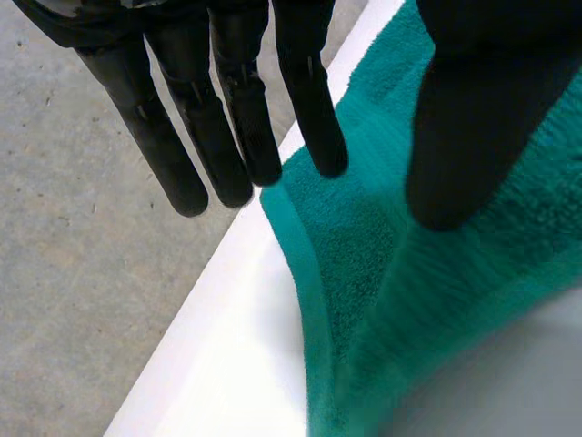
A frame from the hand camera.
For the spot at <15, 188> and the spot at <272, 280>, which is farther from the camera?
The spot at <15, 188>.
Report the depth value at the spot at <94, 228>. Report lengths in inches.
16.4 inches.
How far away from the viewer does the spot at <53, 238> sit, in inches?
15.6 inches.
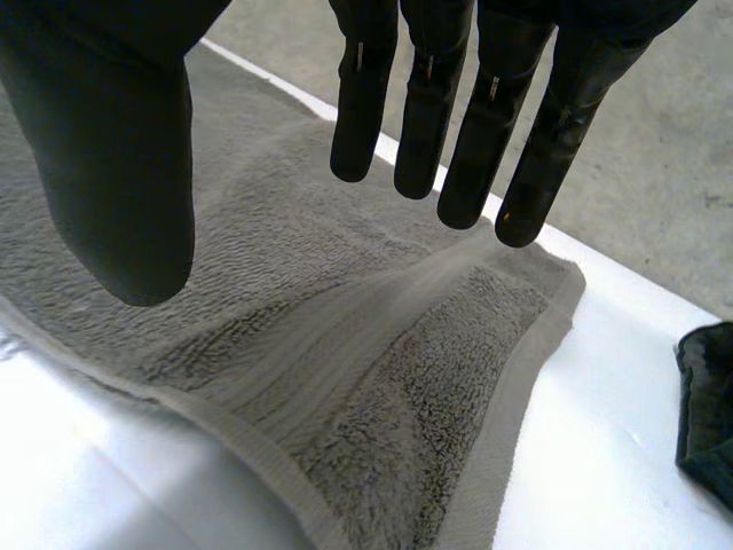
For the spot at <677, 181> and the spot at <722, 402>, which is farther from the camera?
The spot at <677, 181>.
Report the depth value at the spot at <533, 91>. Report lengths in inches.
21.0 inches.
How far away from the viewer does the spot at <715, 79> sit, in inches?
17.9 inches.
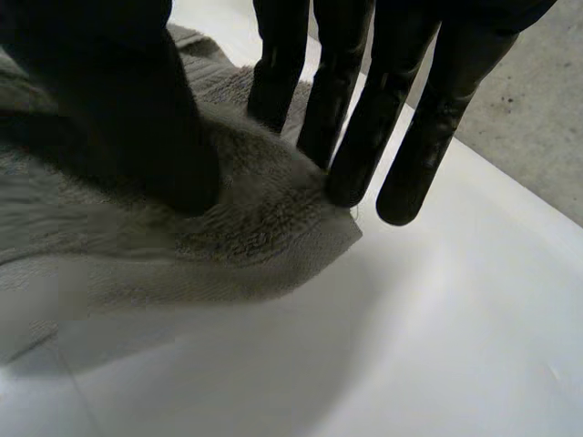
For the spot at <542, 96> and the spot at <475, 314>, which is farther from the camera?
The spot at <542, 96>.
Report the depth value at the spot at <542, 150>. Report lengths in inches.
18.2 inches.
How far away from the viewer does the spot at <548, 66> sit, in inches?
17.4 inches.
